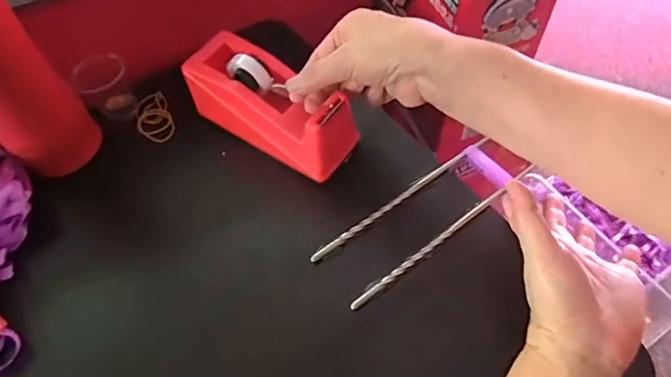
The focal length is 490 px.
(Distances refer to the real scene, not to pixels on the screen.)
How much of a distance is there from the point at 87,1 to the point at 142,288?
0.317 meters

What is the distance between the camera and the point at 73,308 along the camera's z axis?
0.502m

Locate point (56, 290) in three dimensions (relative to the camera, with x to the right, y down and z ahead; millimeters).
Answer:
(-279, 101, 486)

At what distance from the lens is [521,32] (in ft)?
1.620

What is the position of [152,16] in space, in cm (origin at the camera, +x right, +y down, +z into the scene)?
(-19.9, -18.6, 52.9)

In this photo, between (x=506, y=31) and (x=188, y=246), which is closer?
(x=506, y=31)

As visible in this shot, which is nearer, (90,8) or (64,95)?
(64,95)

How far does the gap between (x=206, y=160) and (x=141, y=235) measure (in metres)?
0.114

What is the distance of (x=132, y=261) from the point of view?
55.6 cm

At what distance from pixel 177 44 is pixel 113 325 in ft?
1.044

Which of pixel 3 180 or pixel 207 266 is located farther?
pixel 207 266

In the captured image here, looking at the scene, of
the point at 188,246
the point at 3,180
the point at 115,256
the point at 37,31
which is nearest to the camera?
the point at 3,180

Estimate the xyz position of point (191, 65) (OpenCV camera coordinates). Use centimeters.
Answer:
(-12.5, -10.6, 42.2)

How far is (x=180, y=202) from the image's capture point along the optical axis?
585 mm

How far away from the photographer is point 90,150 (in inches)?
17.39

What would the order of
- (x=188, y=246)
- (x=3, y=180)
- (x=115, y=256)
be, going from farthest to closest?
1. (x=188, y=246)
2. (x=115, y=256)
3. (x=3, y=180)

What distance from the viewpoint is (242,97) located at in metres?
0.408

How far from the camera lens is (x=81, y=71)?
44.1cm

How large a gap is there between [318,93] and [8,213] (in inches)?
10.77

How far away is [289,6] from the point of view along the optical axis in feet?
1.865

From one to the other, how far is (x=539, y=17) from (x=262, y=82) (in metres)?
0.290

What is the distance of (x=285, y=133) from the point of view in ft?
1.334

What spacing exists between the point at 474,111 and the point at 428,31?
6.1 centimetres
